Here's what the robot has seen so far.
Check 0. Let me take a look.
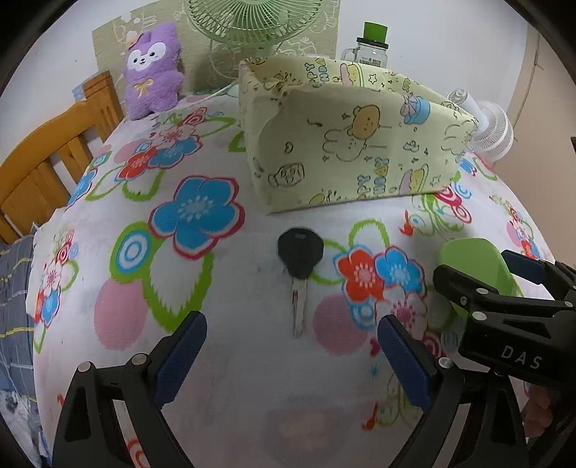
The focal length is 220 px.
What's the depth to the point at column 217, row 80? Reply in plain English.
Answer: About 38.9 centimetres.
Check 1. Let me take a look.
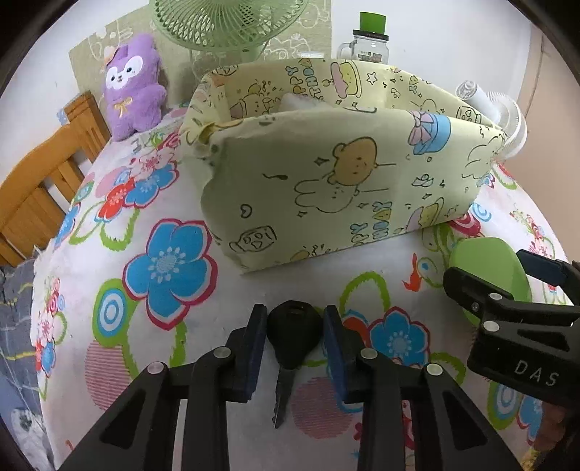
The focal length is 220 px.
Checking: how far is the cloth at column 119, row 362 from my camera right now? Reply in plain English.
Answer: About 10.8 centimetres.
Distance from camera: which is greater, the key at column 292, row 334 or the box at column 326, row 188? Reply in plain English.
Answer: The key is more distant.
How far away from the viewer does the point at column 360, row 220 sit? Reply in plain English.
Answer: 11.9 centimetres or so.
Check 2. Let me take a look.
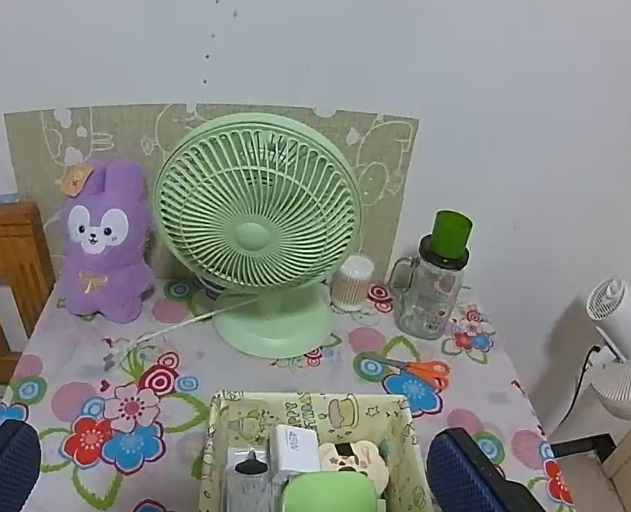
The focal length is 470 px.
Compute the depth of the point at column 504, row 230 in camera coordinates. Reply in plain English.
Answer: Estimated at 78.4 centimetres.
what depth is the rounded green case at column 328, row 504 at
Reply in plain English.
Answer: Looks like 37.7 centimetres.
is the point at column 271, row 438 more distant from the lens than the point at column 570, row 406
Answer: no
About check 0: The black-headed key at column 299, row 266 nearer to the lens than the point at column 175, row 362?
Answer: no
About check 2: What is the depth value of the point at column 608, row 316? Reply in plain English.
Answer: Somewhere near 72.5 centimetres.
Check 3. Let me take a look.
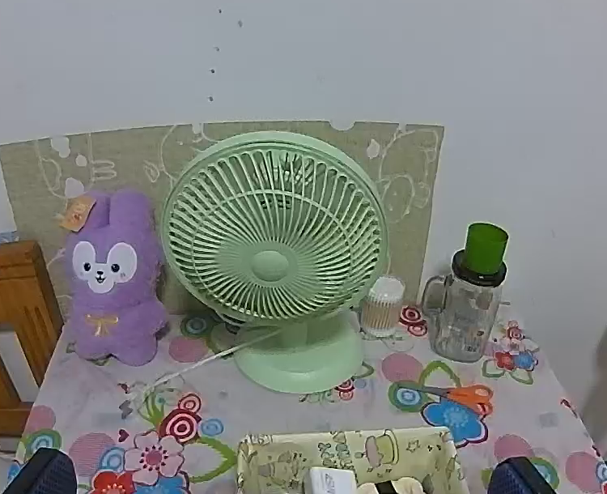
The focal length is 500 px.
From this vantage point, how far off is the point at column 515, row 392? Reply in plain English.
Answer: It's about 60.0 centimetres away.
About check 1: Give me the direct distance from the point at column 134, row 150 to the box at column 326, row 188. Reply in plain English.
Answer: Estimated: 35.0 centimetres.
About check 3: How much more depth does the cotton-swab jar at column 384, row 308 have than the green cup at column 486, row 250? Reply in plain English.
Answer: 9.6 centimetres behind.
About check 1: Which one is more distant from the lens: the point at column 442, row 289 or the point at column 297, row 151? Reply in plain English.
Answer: The point at column 442, row 289 is further away.
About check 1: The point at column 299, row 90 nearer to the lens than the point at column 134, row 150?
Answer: yes
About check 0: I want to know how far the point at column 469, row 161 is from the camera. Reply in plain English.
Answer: Maybe 26.2 centimetres.
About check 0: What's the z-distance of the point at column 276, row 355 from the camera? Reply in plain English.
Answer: I'd say 11.5 centimetres.
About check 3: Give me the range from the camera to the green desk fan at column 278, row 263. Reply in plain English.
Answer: Somewhere near 45.3 centimetres.
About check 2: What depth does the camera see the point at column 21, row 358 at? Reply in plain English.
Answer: It's 53.6 centimetres away.
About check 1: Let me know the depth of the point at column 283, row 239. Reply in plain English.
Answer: About 11.5 centimetres from the camera.
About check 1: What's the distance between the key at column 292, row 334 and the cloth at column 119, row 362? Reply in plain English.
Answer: Looks like 12.8 centimetres.
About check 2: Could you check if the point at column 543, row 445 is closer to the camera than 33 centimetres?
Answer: no
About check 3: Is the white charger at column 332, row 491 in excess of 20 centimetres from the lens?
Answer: yes
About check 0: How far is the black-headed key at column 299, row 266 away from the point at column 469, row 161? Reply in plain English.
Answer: 36.2 centimetres
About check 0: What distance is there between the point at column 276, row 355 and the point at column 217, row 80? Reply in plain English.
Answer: The distance is about 56.4 centimetres.
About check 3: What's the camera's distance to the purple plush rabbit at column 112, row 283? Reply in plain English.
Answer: It's roughly 58.8 centimetres from the lens.
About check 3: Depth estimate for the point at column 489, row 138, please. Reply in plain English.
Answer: 65.5 centimetres from the camera.
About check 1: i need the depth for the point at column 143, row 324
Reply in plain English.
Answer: 12.5 centimetres from the camera.
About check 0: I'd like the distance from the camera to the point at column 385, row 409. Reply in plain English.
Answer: The camera is 9.6 centimetres from the point at column 385, row 409.
